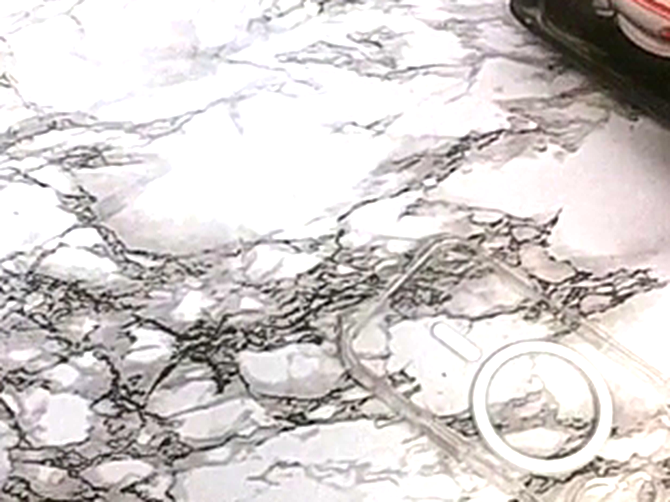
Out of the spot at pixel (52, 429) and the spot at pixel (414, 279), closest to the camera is the spot at pixel (52, 429).
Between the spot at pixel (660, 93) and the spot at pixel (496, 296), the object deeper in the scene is the spot at pixel (660, 93).
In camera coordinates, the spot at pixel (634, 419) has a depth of 10.3 inches.
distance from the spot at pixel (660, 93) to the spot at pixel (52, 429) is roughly 12.9 inches
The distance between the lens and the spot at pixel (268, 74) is 14.2 inches.
